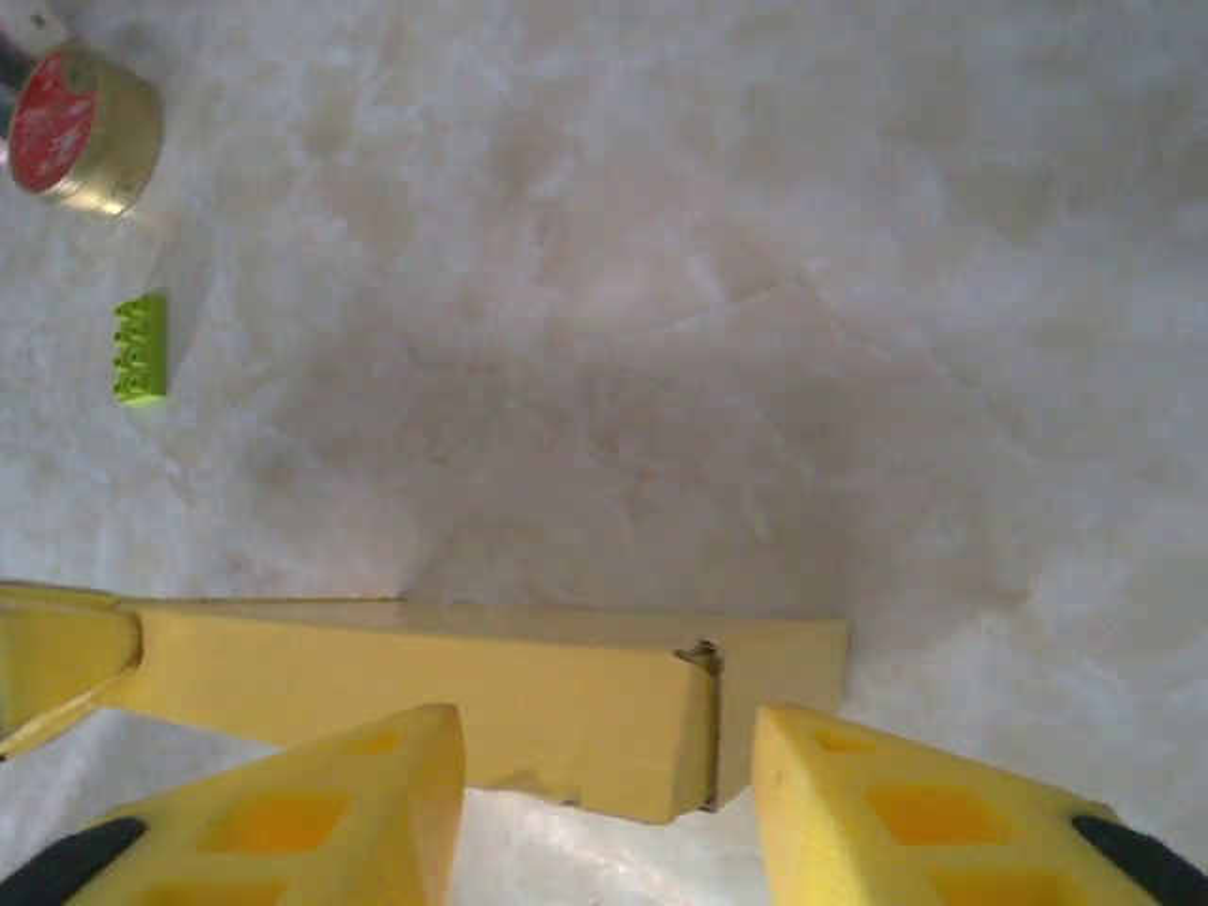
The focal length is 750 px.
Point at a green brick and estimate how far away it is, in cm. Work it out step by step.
Position in the image: (138, 348)
Endpoints: (139, 297), (139, 406)
Size in the image = 406 - 297 = 109 px
Physical size ≈ 6.6 cm
Distance = focal length · physical size / size in the image = 750 · 6.6 / 109 = 45.4 cm
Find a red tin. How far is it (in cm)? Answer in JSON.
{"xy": [67, 123], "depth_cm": 44.8}
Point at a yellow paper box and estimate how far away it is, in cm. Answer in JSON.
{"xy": [472, 689], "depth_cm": 15.7}
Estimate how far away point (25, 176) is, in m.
0.463
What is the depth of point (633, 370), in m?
0.304
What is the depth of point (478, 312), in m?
0.342
